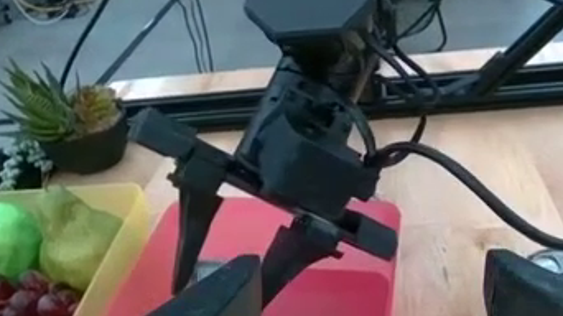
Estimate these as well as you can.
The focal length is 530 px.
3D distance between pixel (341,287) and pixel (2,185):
39 cm.
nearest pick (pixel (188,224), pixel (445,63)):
Pixel (188,224).
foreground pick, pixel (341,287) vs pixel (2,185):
Pixel (341,287).
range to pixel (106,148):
61 cm.
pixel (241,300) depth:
9 cm.
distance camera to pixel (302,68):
32 cm.
